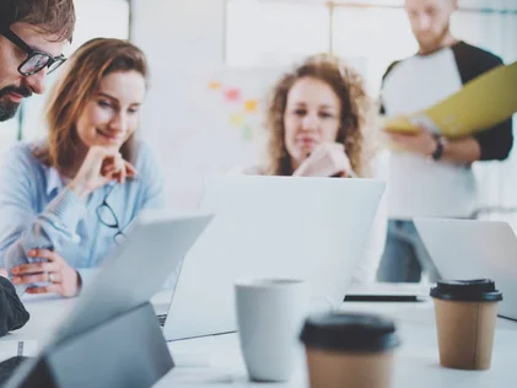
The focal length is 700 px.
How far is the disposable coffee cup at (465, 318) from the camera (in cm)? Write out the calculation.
Edges: (466, 279), (466, 370)
True size ≈ 11.4 cm
Size in pixels = 370 − 279 = 91 px
Distance from the camera = focal length × true size ÷ size in pixels = 700 × 11.4 ÷ 91 = 87.7 cm
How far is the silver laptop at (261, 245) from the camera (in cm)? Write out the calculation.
Edges: (165, 336), (383, 182)
True size ≈ 39.9 cm
Size in pixels = √((383 − 165)² + (336 − 182)²) = 267 px
Distance from the camera = focal length × true size ÷ size in pixels = 700 × 39.9 ÷ 267 = 104.6 cm
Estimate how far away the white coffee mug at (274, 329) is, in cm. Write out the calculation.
Edges: (269, 278), (269, 382)
True size ≈ 11.9 cm
Size in pixels = 382 − 278 = 104 px
Distance from the camera = focal length × true size ÷ size in pixels = 700 × 11.9 ÷ 104 = 80.1 cm
